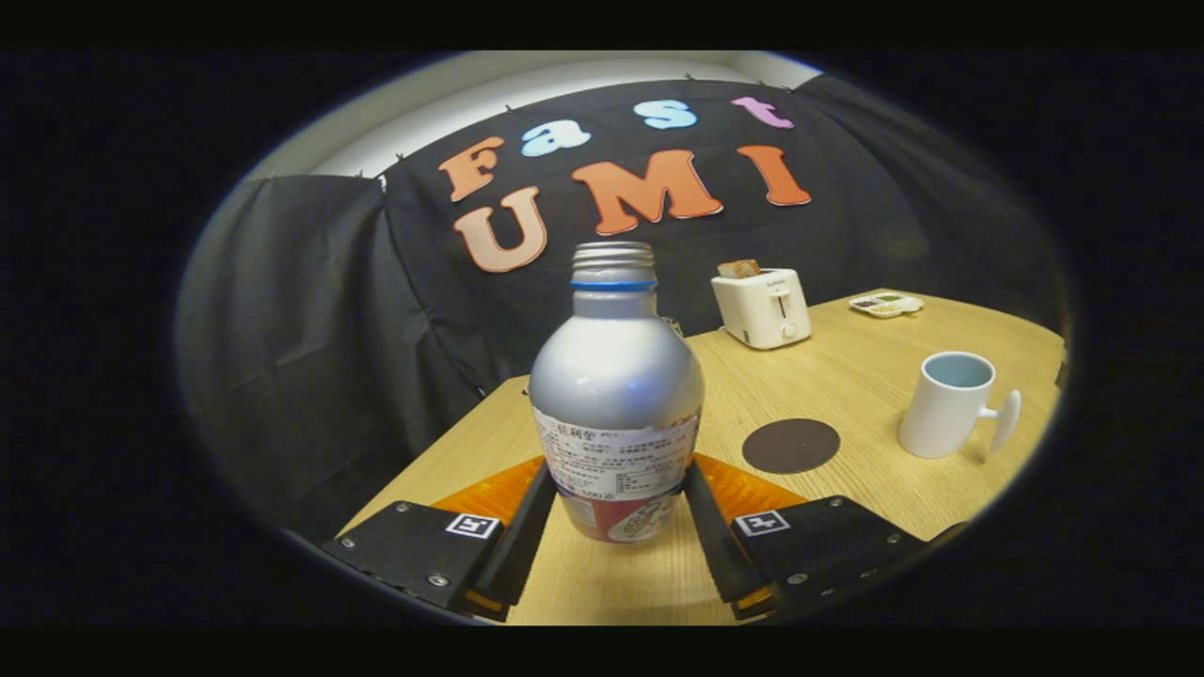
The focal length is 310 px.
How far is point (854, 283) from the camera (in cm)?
62.8
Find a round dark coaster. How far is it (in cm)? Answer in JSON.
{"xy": [791, 445], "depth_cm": 23.4}
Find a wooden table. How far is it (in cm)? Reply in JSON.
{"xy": [847, 376], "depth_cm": 29.5}
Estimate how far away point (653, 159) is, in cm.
61.6
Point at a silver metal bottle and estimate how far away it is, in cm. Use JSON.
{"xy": [616, 385], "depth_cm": 9.1}
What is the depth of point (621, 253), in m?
0.094
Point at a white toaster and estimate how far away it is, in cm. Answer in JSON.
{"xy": [764, 306], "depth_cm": 44.6}
